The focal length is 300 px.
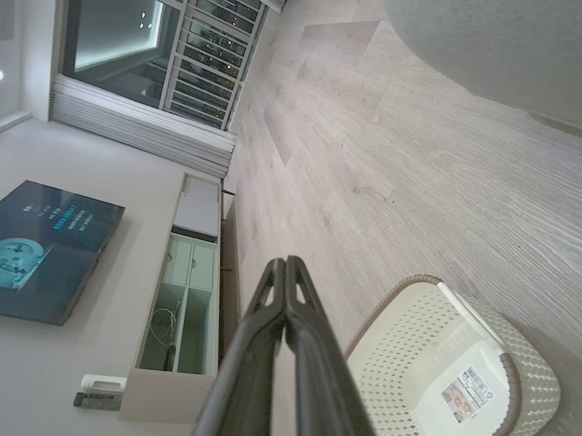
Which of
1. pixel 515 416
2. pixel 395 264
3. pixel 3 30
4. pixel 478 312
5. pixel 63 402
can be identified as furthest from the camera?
pixel 3 30

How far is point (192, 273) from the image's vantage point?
1.814 meters

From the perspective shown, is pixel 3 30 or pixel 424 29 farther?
pixel 3 30

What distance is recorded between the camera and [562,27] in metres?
0.187

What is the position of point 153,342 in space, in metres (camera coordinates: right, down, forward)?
(-0.740, 0.671, 1.598)

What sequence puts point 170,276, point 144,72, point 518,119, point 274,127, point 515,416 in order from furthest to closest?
point 144,72, point 274,127, point 170,276, point 518,119, point 515,416

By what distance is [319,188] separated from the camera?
124.7 centimetres

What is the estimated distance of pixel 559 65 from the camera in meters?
0.216

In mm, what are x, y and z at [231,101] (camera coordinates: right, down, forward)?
(-840, -1636, 4225)

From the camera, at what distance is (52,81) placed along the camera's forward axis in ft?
11.533

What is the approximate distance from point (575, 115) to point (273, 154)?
6.184 ft

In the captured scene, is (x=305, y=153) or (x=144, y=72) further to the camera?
(x=144, y=72)

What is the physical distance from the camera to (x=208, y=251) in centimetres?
206.0

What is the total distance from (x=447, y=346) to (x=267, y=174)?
5.543 feet

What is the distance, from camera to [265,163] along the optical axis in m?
2.227

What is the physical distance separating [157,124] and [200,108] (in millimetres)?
725

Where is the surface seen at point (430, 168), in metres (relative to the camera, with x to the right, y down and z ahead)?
(0.324, -0.114, 0.713)

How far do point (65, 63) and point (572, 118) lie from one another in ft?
16.858

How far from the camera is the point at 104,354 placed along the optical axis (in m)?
1.541

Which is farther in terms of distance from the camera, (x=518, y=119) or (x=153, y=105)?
(x=153, y=105)

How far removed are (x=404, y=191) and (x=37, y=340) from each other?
1831 mm

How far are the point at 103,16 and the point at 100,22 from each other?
8.6 centimetres

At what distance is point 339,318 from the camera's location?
2.865 feet
